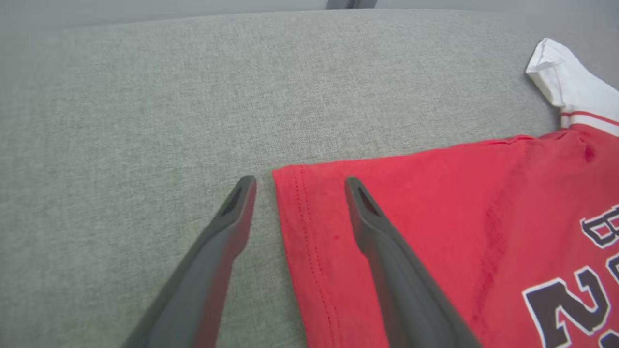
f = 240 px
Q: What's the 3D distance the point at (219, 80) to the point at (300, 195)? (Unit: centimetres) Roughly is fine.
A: The distance is about 10 cm.
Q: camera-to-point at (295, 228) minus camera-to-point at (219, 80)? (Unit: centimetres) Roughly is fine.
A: Depth difference is -3 cm.
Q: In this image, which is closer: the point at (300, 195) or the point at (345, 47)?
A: I'd say the point at (300, 195).
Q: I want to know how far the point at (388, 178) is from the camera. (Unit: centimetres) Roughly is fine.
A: I'd say 16 cm.
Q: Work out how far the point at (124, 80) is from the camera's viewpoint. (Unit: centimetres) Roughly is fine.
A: Maybe 16 cm.
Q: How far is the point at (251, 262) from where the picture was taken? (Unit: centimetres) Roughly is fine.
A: Somewhere near 13 cm.
